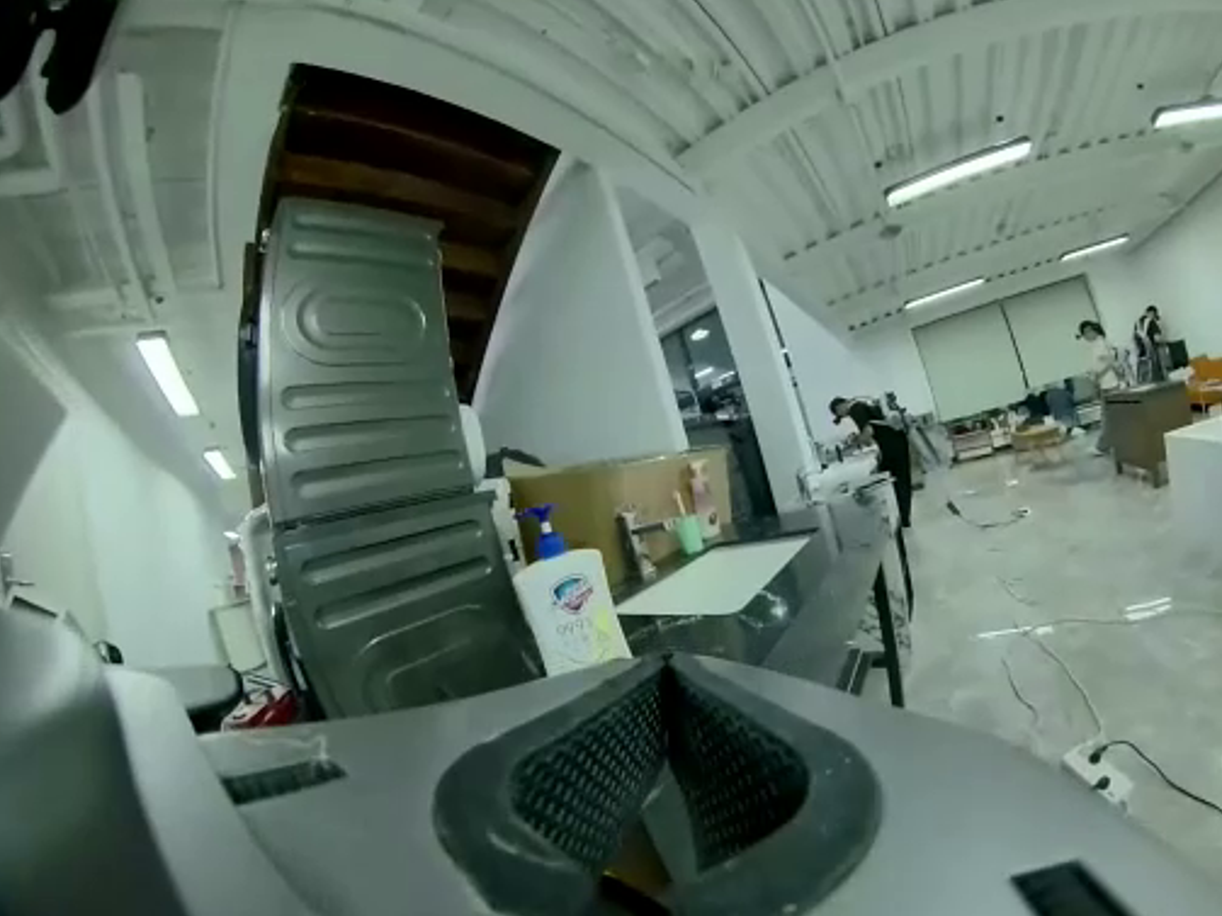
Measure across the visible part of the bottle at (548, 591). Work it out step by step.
True size ≈ 9.1 cm
Opposite edges: (517, 600), (606, 575)
Apparent size = √((606 − 517)² + (600 − 575)²) = 92 px
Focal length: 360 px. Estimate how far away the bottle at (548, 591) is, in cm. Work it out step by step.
Distance = focal length × true size ÷ apparent size = 360 × 9.1 ÷ 92 = 35.6 cm
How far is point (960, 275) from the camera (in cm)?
370.1
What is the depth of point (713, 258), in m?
2.181
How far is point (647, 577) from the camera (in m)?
0.835
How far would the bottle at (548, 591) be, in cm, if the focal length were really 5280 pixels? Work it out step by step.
Distance = focal length × true size ÷ apparent size = 5280 × 9.1 ÷ 92 = 522.3 cm
